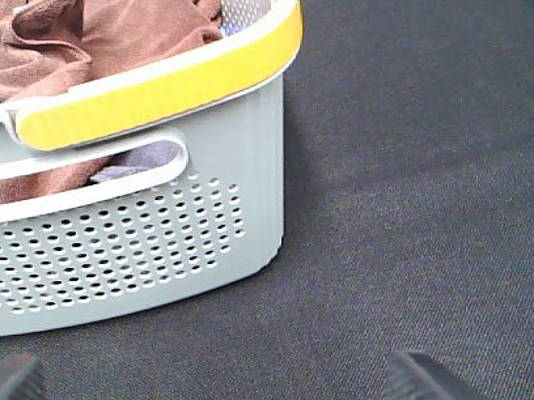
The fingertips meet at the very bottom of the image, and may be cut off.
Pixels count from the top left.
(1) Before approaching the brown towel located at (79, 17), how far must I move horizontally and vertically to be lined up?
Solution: Left: 9.2 centimeters, up: 4.9 centimeters
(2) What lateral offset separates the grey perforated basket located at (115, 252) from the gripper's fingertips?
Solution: Left: 5.2 centimeters
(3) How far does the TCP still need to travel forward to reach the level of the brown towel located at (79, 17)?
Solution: 40.0 centimeters
